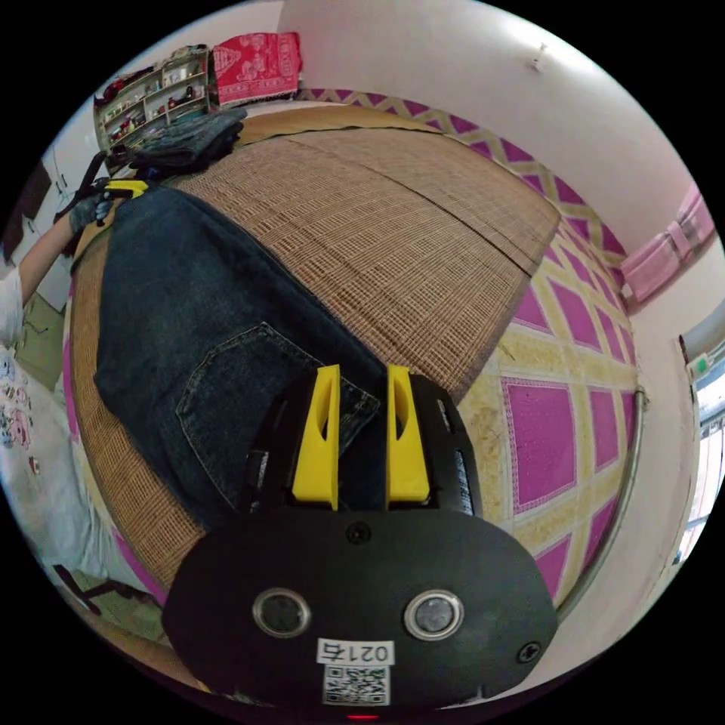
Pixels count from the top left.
- depth to the spot at <402, 212>: 36.2 centimetres
- the spot at <539, 411> depth from viewpoint: 26.8 centimetres
- distance from camera to the spot at <476, 394>: 25.6 centimetres
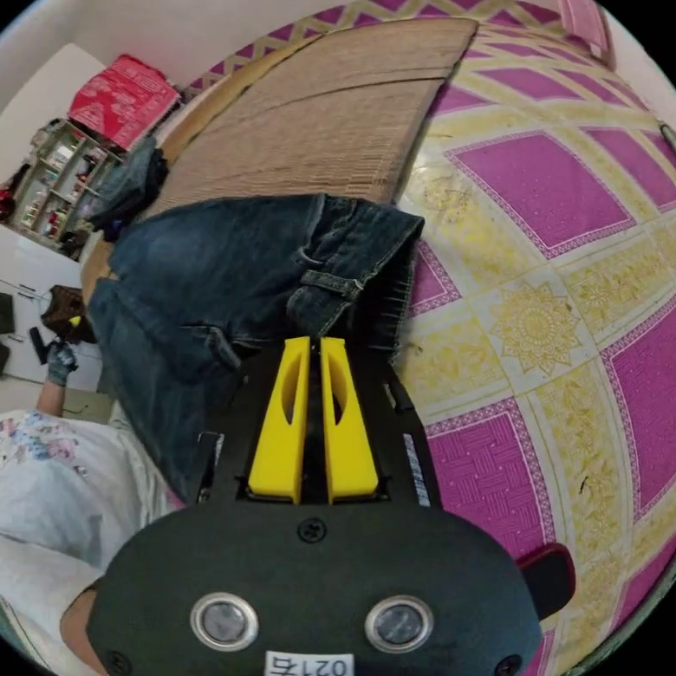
- depth to the spot at <415, 136>: 28.3 centimetres
- the spot at <210, 233> depth from viewpoint: 39.2 centimetres
- distance from camera to the spot at <350, 152>: 31.6 centimetres
